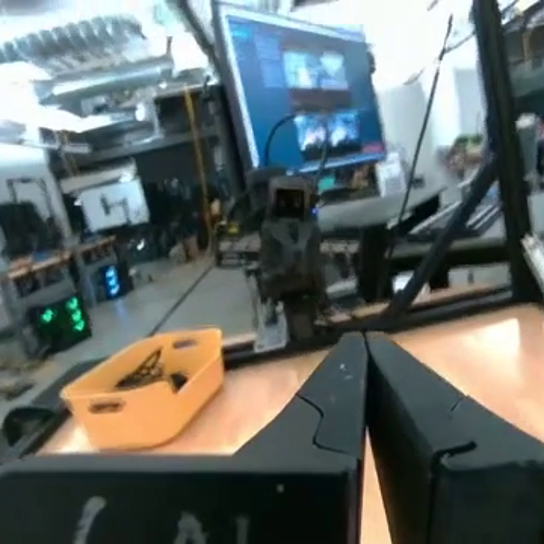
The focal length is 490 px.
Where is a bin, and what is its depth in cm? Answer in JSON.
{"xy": [150, 389], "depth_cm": 53.9}
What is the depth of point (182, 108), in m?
5.80
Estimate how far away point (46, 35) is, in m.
4.24
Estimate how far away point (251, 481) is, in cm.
3.5
